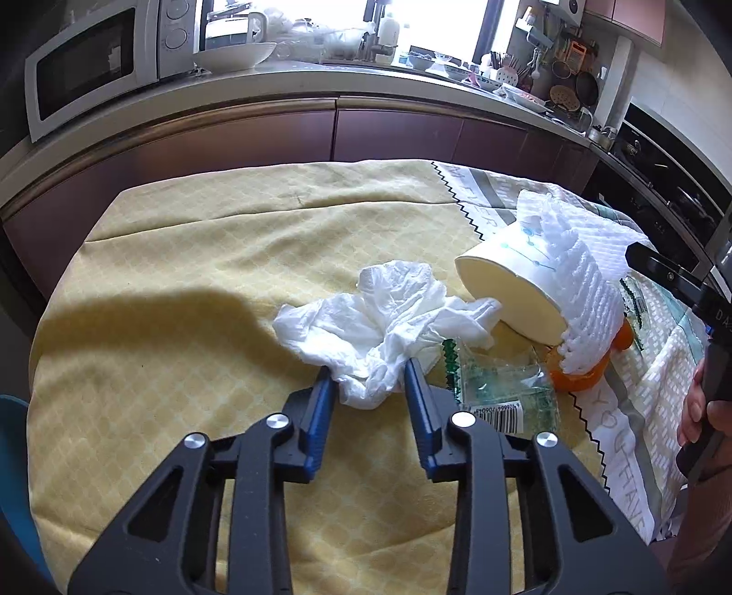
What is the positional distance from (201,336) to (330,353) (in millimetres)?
74

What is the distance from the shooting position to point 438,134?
0.571m

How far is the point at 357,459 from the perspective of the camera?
0.109 metres

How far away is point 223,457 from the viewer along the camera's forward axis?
0.064 meters

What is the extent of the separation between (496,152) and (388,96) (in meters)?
0.438

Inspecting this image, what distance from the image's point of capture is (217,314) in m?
0.134

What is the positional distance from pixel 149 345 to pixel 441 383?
0.160 meters

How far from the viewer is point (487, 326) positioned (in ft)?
0.493

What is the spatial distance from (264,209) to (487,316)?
18.2 centimetres

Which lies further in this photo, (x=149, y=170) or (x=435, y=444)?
(x=149, y=170)

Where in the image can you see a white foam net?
[585, 293]

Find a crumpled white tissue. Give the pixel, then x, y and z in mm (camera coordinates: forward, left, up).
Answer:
[384, 320], at (141, -8, -12)

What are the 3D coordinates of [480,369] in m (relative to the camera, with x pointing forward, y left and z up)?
(0.124, -0.053, -0.034)

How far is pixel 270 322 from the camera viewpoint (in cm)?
13.5

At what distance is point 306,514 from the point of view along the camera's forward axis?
0.089 meters

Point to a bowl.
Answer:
[233,52]

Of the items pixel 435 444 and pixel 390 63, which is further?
pixel 390 63

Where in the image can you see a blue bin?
(14, 480)

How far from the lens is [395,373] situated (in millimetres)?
118

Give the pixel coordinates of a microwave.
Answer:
(92, 63)

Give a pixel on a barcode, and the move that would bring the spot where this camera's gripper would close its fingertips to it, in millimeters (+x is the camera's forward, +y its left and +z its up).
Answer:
(501,417), offset (-20, -61, -21)

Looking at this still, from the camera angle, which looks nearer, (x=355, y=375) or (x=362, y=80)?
(x=355, y=375)

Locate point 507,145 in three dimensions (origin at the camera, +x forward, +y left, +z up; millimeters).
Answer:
(709, -433, 471)
